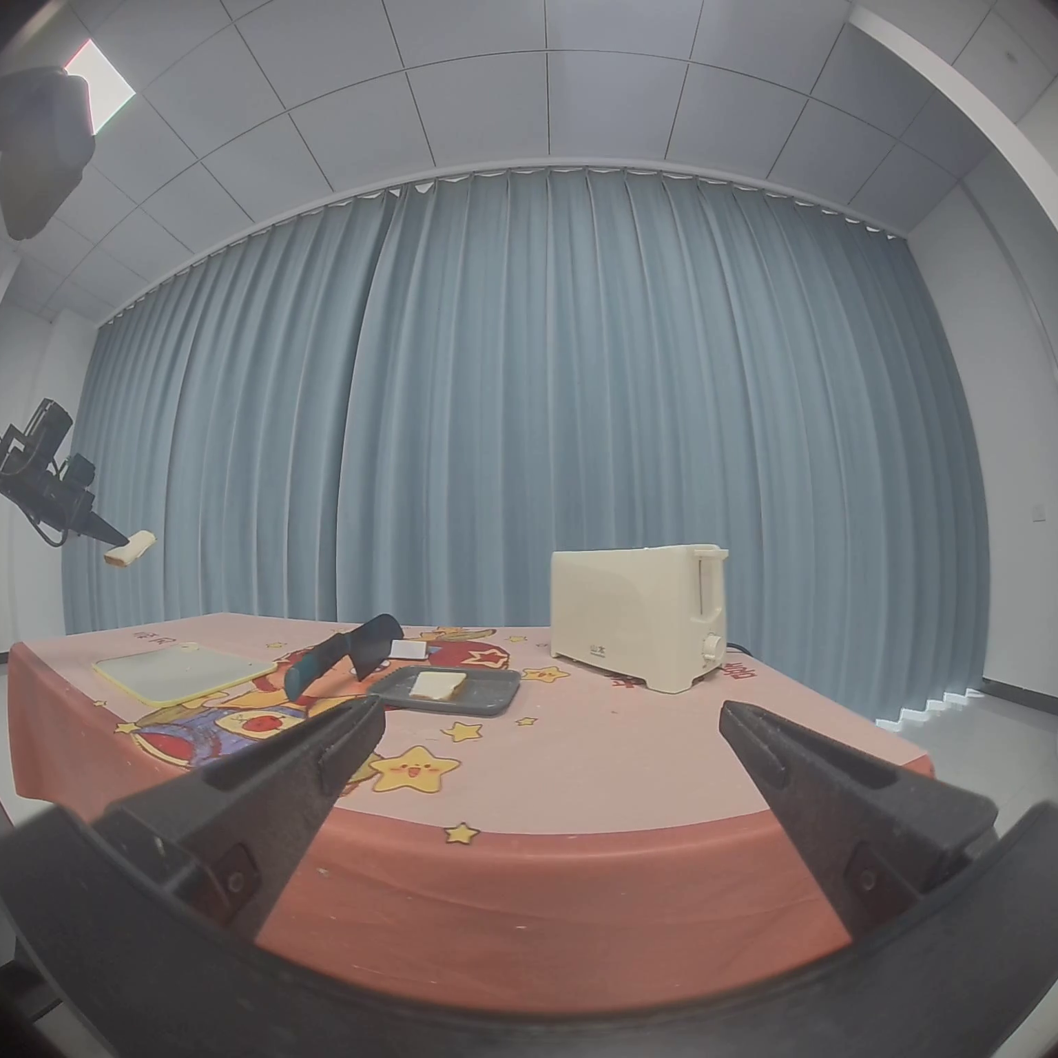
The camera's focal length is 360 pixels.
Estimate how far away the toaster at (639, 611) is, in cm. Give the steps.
True size ~ 14.9 cm
Edges: (639, 549), (639, 679)
Size in the image = 679 - 549 = 130 px
Depth = focal length * true size / size in the image = 360 * 14.9 / 130 = 41.3 cm
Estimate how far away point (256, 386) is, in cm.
133.3
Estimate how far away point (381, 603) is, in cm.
125.0
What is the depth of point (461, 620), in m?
1.250
